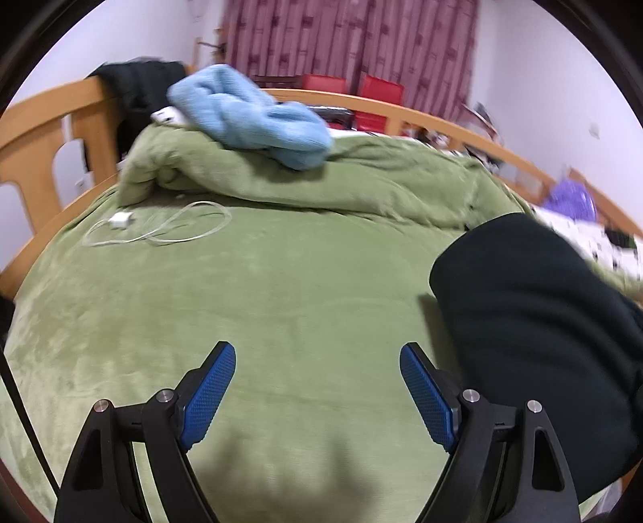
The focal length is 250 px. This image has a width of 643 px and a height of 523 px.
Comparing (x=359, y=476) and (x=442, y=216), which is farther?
(x=442, y=216)

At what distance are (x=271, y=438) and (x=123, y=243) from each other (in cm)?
43.8

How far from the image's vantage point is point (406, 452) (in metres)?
0.190

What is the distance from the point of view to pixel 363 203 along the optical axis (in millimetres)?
510

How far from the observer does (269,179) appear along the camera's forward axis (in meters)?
0.489

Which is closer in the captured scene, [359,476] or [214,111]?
[359,476]

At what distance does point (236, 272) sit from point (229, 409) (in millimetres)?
203

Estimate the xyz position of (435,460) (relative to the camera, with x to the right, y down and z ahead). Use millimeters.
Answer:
(121, 185, 181)

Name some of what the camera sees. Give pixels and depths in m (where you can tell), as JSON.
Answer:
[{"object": "bunched green duvet", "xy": [362, 177], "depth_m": 0.529}, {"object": "green blanket", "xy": [261, 302], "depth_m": 0.318}, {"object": "black garment", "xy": [535, 342]}, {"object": "light blue knit garment", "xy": [249, 117], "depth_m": 0.402}]

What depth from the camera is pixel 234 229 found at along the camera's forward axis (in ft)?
1.430

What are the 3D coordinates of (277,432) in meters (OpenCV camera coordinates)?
(-0.038, 0.143, 0.199)

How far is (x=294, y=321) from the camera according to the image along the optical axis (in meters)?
0.303

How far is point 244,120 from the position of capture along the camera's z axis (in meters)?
0.406

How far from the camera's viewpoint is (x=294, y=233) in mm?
449

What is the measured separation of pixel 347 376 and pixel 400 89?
222.2 centimetres

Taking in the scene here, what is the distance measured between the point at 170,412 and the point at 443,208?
2.047 ft

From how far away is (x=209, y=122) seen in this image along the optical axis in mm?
440
